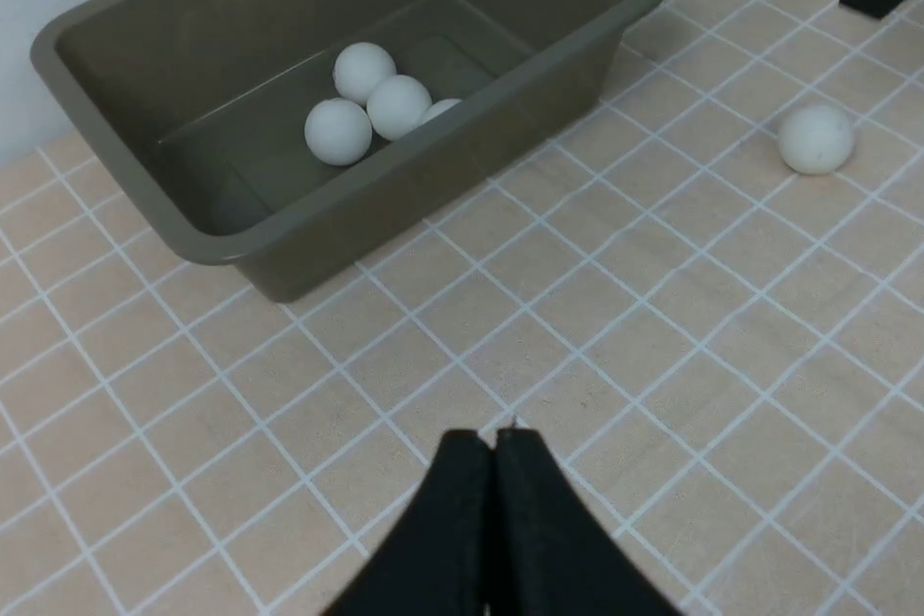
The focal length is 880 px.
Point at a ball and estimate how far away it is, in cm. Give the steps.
Position in the image: (337, 133)
Opposite edges: (304, 132), (371, 132)
Size in the image = 371 - 304 = 67 px
Physical size ≈ 3.9 cm
Depth = focal length × physical size / size in the image = 880 × 3.9 / 67 = 51.2 cm
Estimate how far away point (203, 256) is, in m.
0.39
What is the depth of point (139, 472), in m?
0.43
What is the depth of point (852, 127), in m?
0.49
